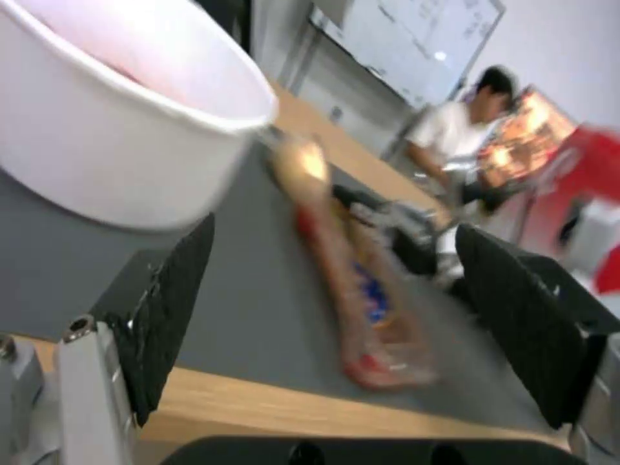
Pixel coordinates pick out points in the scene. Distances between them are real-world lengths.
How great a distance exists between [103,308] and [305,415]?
0.175 meters

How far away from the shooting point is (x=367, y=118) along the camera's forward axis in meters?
3.330

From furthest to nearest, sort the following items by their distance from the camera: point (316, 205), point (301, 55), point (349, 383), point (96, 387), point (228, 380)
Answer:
point (301, 55) > point (316, 205) > point (349, 383) > point (228, 380) > point (96, 387)

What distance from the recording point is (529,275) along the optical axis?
86 millimetres

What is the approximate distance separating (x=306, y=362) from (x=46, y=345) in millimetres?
166

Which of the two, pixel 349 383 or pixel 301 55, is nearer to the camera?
pixel 349 383

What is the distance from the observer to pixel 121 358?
74 mm

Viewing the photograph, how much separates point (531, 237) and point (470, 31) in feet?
10.411

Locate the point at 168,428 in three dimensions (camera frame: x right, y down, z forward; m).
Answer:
(-0.081, 0.085, 0.179)

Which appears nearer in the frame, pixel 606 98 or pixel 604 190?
pixel 604 190

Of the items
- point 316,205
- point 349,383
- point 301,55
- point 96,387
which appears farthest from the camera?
point 301,55

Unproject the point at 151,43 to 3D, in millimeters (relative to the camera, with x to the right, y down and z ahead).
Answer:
(-162, -146, 322)

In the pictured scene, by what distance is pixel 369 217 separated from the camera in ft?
1.165

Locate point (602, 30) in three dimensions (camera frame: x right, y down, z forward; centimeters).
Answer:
(306.1, -157.1, 324.8)

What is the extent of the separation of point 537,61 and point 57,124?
4.240m

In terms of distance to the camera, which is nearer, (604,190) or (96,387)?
(96,387)

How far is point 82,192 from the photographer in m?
0.194

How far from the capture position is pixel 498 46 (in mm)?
3153

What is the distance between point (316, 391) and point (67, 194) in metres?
0.197

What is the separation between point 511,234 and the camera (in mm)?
491

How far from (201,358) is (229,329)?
3.0 centimetres

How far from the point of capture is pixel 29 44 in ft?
0.490

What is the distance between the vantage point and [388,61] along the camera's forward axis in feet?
9.776
